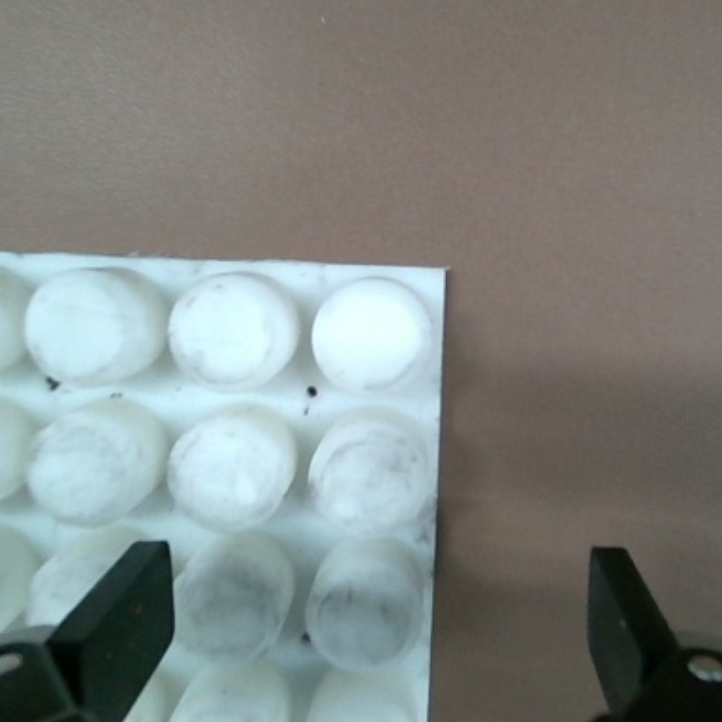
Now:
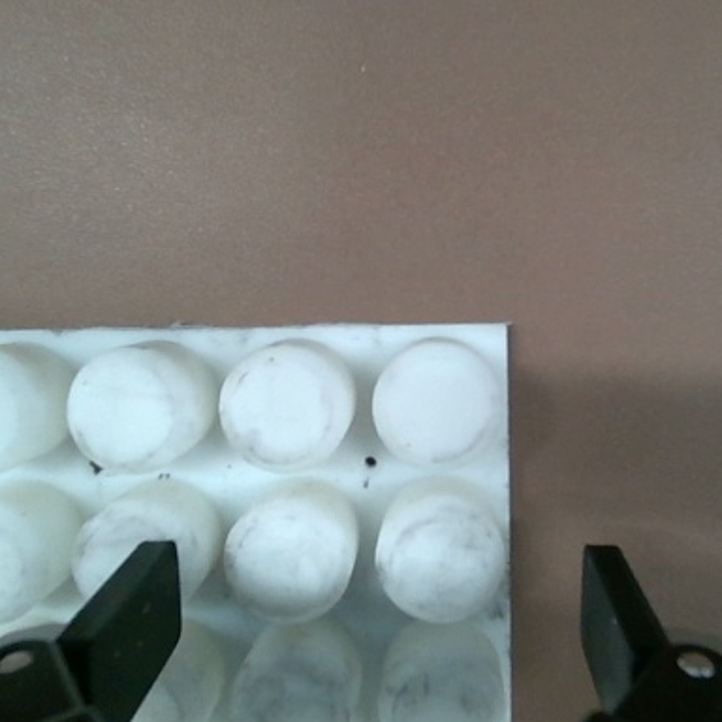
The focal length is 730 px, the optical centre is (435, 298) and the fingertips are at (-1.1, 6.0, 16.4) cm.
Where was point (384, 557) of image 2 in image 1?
[316, 475]
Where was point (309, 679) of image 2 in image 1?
[241, 584]
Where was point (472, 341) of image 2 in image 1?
[411, 282]
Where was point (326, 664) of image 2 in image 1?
[258, 572]
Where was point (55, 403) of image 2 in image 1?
[14, 320]
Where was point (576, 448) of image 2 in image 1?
[505, 389]
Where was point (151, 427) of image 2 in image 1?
[103, 344]
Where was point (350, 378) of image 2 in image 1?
[294, 311]
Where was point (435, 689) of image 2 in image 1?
[358, 598]
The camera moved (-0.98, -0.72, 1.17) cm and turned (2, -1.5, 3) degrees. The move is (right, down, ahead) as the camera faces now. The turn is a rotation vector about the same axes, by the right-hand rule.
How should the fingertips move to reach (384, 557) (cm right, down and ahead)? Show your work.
Same point in image 1: (316, 475)
Lens distortion: small
Without the rotation = (316, 475) rotated by (-2, 1.5, -3) degrees = (345, 507)
Disparity in y = 507 - 557 = -50 px
Pixels from centre = 507 - 298 = 209 px
Depth = (focal length * move down - pixels from centre * move ahead) / disparity = (730 * (-0.72) - 209 * 1.17) / (-50) = (-525.6 - 244.53) / (-50) = -770.13 / (-50) = 15.4 cm
Right of the camera = (x - centre x) * depth / focal length = (384 - 435) * 15.4 / 730 = -1.1 cm
Down from the camera = (y - centre y) * depth / focal length = (557 - 298) * 15.4 / 730 = 5.5 cm
Offset = (right, down, depth) - fingertips = (-1.1, 5.5, 15.4) - (-1.1, 6.0, 16.4) = (0.0, -0.5, -1.0) cm
Between the fingers? yes
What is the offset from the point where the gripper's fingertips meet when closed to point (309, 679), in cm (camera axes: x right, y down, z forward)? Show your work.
Same point in image 1: (241, 584)
Lens distortion: small
Without the rotation = (241, 584) rotated by (-2, 1.5, -3) degrees = (275, 621)
Disparity in y = 621 - 679 = -58 px
Pixels from centre = 621 - 298 = 323 px
Depth = (focal length * move down - pixels from centre * move ahead) / disparity = (730 * (-0.72) - 323 * 1.17) / (-58) = (-525.6 - 377.91) / (-58) = -903.51 / (-58) = 15.6 cm
Right of the camera = (x - centre x) * depth / focal length = (309 - 435) * 15.6 / 730 = -2.7 cm
Down from the camera = (y - centre y) * depth / focal length = (679 - 298) * 15.6 / 730 = 8.1 cm
Offset = (right, down, depth) - fingertips = (-2.7, 8.1, 15.6) - (-1.1, 6.0, 16.4) = (-1.6, 2.1, -0.8) cm
Between the fingers? no
